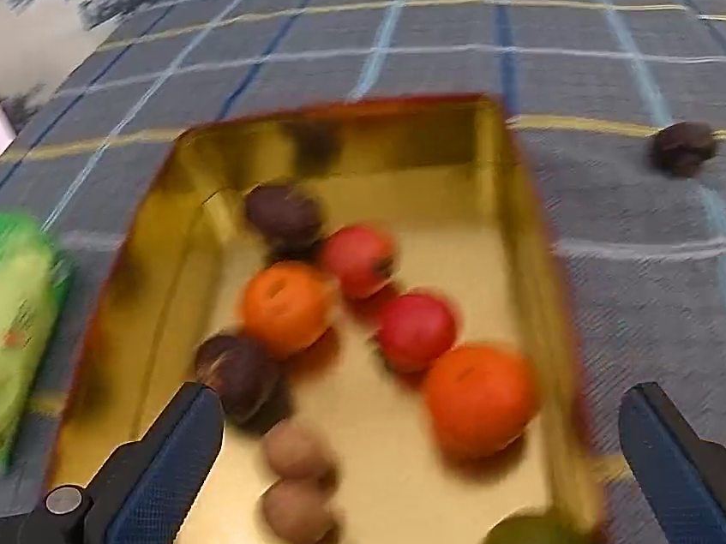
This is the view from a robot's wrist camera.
Query: Which side of the orange fruit seen at (479,388), left or right from the camera's view, can a gripper come in from sideways with no risk of bumping the brown fruit seen at (298,512)?
Result: Right
Query: Starting a slow upward pan at the bottom of the picture, which would a viewer see before the other: the brown fruit seen at (298,512) or the orange fruit seen at (479,388)?
Result: The brown fruit
Query: Sweeping the orange fruit seen at (479,388) farther from the brown fruit seen at (298,512): fingers go on which side of the orange fruit seen at (479,388), left or right, in the camera view?
Result: Left
Query: After applying np.flipud to the image, which would appear higher, the orange fruit seen at (479,388) or the brown fruit seen at (298,512)?
Result: The brown fruit
